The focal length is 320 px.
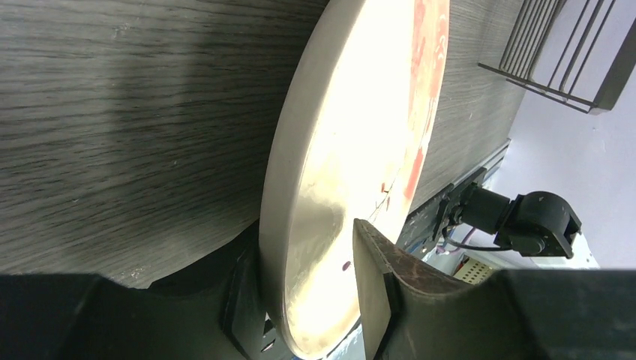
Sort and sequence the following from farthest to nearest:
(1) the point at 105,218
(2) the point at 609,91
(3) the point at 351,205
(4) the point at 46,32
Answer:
(2) the point at 609,91, (3) the point at 351,205, (1) the point at 105,218, (4) the point at 46,32

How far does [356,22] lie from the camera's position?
0.092 m

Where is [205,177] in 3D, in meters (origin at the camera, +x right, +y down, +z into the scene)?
(-0.044, -0.001, 0.127)

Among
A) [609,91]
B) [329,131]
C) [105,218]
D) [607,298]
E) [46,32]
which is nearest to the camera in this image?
[607,298]

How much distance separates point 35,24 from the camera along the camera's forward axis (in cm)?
7.3

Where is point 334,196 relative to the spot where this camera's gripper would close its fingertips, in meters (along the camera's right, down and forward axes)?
(0.012, -0.010, 0.015)

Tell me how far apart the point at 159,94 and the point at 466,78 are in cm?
31.2

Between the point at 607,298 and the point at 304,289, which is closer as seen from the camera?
the point at 607,298

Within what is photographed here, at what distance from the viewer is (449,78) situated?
0.289m

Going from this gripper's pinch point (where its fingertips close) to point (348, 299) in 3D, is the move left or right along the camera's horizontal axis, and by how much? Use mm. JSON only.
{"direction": "right", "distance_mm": 22}

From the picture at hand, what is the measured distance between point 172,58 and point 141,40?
0.033 feet

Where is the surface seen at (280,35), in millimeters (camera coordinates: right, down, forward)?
(-15, -57, 127)

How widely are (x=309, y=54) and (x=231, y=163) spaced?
0.197 ft

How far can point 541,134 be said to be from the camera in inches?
26.86

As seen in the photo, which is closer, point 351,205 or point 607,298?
point 607,298

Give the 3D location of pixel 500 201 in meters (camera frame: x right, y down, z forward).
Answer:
(0.268, 0.030, 0.472)

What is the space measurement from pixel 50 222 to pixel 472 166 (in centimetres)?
53.6

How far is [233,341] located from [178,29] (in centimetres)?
8.9

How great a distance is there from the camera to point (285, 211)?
3.78 inches

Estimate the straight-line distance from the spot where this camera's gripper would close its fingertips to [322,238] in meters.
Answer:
0.016

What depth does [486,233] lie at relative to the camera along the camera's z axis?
0.528 m

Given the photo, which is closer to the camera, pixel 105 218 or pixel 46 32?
pixel 46 32

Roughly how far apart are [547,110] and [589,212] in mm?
229

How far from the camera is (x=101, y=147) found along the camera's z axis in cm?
9.3

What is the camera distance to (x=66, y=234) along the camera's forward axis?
9.5cm

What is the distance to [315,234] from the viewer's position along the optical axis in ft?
0.504

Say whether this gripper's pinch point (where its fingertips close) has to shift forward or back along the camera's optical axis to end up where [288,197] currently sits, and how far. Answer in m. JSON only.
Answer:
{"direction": "back", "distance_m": 0.055}
